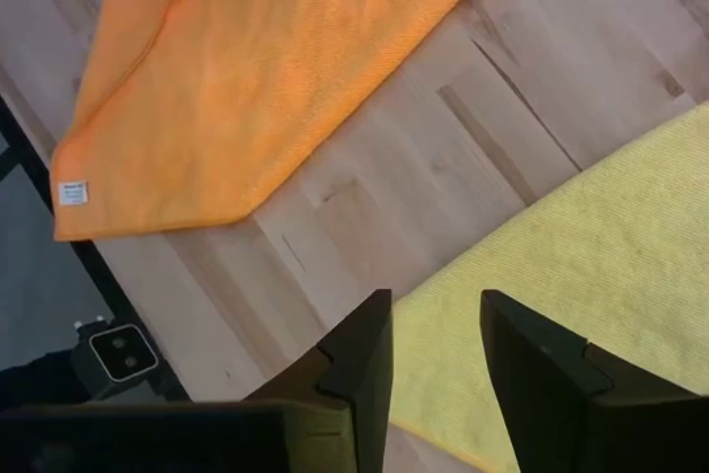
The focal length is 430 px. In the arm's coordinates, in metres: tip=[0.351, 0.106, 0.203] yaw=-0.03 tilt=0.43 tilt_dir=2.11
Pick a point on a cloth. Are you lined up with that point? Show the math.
Cloth: pixel (666, 256)
Spot straight below the gripper: (489, 262)
Gap right in the picture ≈ 0.118 m
Gap up in the picture ≈ 0.005 m
Picture right, in the arm's axes = (cos(yaw), sin(yaw)) = (cos(-0.03), sin(-0.03)) = (1.000, -0.030)
Picture up, in the arm's axes = (-sin(yaw), cos(yaw)) = (0.030, 1.000)
Move = gap right × picture right + gap up × picture up = 0.118 × (1.000, -0.030) + 0.005 × (0.030, 1.000) = (0.118, 0.001) m
Goal = tip + move = (0.351, 0.106) + (0.118, 0.001) = (0.469, 0.107) m
Distance to move = √(0.118² + 0.001²) = 0.118 m
Lined up (within 0.02 m)? 0.118 ≥ 0.02, so no
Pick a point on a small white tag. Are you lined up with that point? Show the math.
Small white tag: pixel (71, 189)
Spot straight below the gripper: (489, 262)
Gap right in the picture ≈ -0.374 m
Gap up in the picture ≈ 0.058 m
Picture right, in the arm's axes = (cos(yaw), sin(yaw)) = (cos(-0.03), sin(-0.03)) = (1.000, -0.030)
Picture up, in the arm's axes = (-sin(yaw), cos(yaw)) = (0.030, 1.000)
Move = gap right × picture right + gap up × picture up = -0.374 × (1.000, -0.030) + 0.058 × (0.030, 1.000) = (-0.372, 0.069) m
Goal = tip + move = (0.351, 0.106) + (-0.372, 0.069) = (-0.021, 0.175) m
Distance to move = √((-0.372)² + 0.069²) = 0.378 m
Lined up (within 0.02 m)? 0.378 ≥ 0.02, so no
